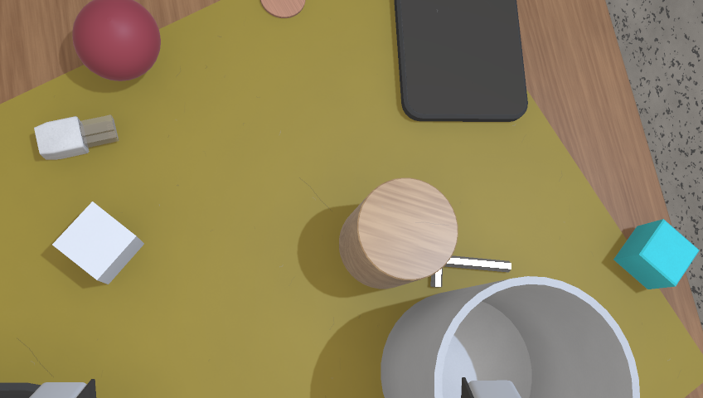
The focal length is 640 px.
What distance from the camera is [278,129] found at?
33.1 cm

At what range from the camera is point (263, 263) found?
1.035 ft

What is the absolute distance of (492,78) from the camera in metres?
0.349

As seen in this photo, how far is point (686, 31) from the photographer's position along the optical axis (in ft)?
2.554

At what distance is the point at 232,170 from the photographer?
0.322 meters

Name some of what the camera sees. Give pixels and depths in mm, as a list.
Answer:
- ball (116, 39): 287 mm
- cube (656, 254): 325 mm
- hex key (472, 265): 328 mm
- block (99, 244): 280 mm
- cylinder (399, 234): 274 mm
- plug (74, 136): 300 mm

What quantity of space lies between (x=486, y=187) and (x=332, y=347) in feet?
0.386

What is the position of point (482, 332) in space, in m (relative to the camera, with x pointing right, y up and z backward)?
(0.067, -0.068, -0.323)

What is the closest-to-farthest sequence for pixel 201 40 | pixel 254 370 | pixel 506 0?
pixel 254 370
pixel 201 40
pixel 506 0

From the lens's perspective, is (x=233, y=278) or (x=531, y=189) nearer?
(x=233, y=278)

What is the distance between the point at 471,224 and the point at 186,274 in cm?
14.8

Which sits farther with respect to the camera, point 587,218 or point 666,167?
point 666,167

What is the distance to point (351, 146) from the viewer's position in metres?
0.336

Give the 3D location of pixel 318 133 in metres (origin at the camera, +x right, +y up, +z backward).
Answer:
(-0.017, 0.034, -0.334)

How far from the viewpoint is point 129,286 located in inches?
11.91

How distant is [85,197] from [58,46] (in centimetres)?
8.0

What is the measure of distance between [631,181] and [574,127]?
4.4cm

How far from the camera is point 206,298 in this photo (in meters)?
0.307
